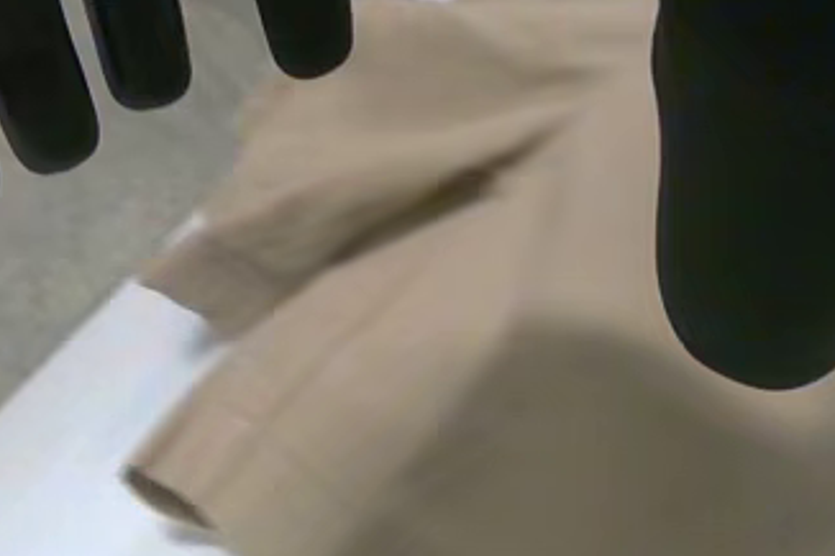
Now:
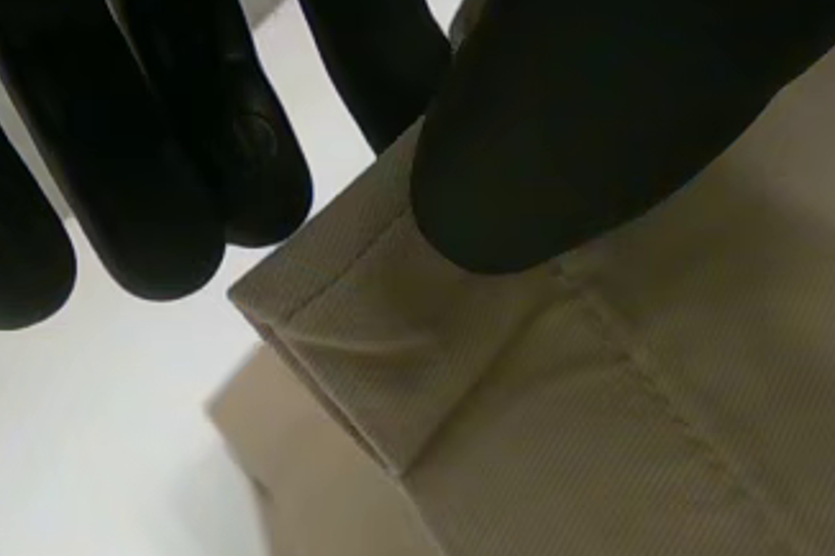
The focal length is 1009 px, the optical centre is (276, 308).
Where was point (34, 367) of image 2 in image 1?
[163, 333]
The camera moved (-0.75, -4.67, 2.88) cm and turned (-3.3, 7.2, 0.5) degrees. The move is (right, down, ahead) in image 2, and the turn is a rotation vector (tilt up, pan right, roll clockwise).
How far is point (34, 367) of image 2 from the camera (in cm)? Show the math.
Match in image 1: (163, 333)
Lens distortion: small
With the camera's turn undone = (163, 333) rotated by (3.3, -7.2, -0.5) degrees = (32, 276)
Parallax in y = 276 - 367 = -91 px
Pixels from centre = 276 - 308 = -32 px
Depth = (focal length · move down - pixels from centre · move ahead) / parallax = (1009 · (-4.67) - (-32) · 2.88) / (-91) = (-4712.03 - (-92.16)) / (-91) = -4619.87 / (-91) = 50.8 cm
